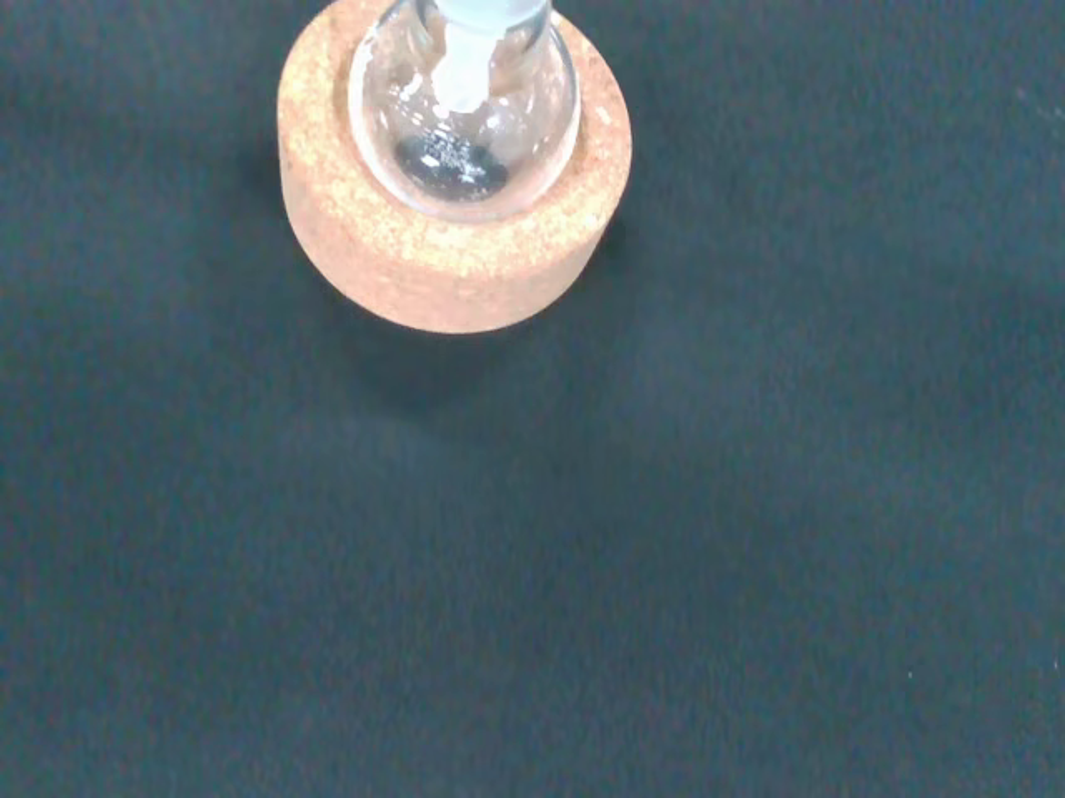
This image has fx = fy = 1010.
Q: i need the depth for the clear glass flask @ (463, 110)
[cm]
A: 21.0 cm
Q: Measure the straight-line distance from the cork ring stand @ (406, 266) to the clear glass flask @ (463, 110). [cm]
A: 3.4 cm
